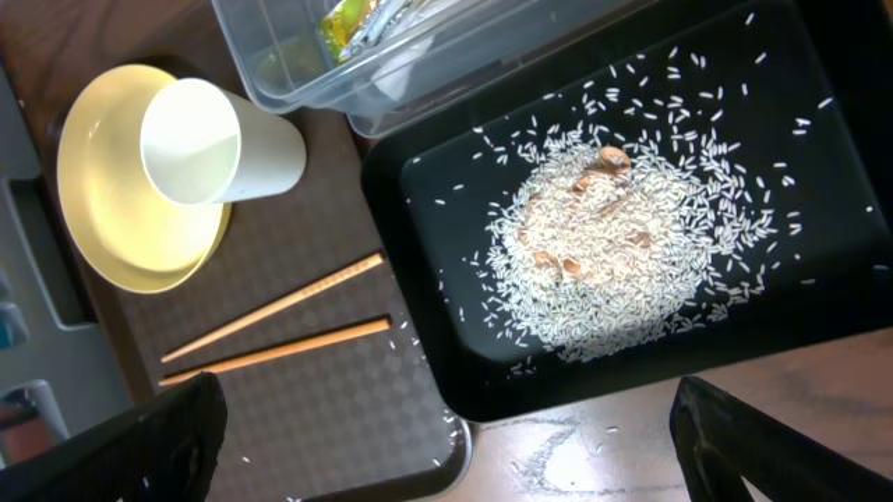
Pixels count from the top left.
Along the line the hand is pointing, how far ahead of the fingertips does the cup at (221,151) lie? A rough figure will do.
about 22 centimeters
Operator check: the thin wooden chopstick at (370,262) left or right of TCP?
left
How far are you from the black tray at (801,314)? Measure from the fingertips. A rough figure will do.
about 25 centimeters
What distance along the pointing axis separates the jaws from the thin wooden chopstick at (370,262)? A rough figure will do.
about 22 centimeters
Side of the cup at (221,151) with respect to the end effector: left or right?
left
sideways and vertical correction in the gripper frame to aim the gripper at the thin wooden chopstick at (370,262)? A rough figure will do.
left by 5 centimeters; down by 8 centimeters
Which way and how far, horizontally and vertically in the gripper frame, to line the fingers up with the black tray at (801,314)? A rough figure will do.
right by 20 centimeters; down by 6 centimeters
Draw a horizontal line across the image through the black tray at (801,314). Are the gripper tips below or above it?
below
